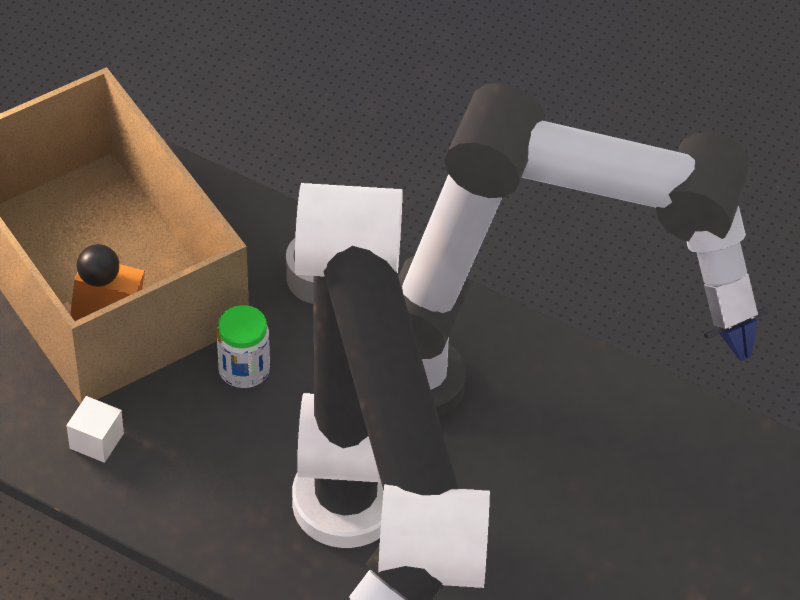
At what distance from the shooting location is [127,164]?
12.160 ft

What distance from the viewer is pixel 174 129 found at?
4.689 meters

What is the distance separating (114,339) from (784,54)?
1.865m

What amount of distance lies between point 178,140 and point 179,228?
1.071 m

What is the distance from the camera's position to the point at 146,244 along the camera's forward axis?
3.645 m

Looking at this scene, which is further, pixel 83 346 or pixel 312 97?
pixel 312 97

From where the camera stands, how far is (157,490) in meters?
3.392

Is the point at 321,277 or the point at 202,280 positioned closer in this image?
the point at 321,277

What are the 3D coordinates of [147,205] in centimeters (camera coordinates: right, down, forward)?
(-35.8, -13.4, 368.9)

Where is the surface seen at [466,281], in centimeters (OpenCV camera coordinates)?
(8.6, -2.4, 337.8)

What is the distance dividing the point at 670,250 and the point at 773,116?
0.381 meters

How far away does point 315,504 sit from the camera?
334.2 centimetres

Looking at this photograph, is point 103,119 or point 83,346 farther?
point 103,119

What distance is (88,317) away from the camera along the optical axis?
3352 mm

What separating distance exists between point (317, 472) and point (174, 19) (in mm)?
1808

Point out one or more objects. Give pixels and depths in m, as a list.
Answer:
- ball (98, 265): 3.422 m
- block (95, 429): 3.386 m

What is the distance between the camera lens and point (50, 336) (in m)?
3.457

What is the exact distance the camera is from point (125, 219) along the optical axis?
3.672 m
